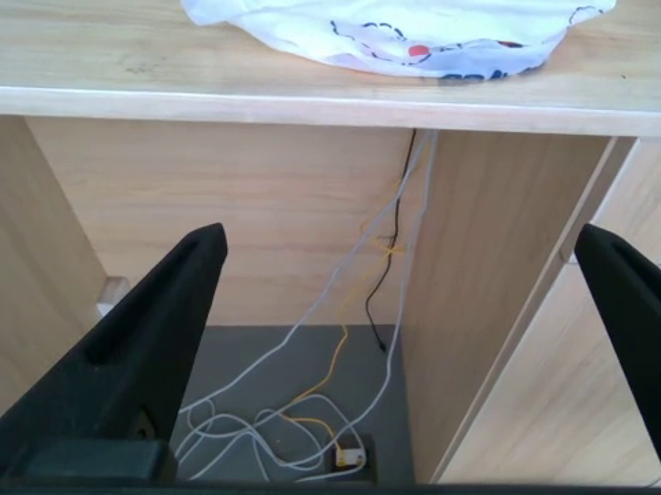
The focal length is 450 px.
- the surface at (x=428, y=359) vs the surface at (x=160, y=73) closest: the surface at (x=160, y=73)
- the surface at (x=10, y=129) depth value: 79.7 cm
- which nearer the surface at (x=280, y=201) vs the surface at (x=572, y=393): the surface at (x=572, y=393)
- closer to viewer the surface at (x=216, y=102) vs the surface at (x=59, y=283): the surface at (x=216, y=102)
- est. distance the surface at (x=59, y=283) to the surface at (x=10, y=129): 30.0 cm
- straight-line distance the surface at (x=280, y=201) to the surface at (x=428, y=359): 44.1 cm
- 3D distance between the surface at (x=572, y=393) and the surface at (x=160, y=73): 57.2 cm
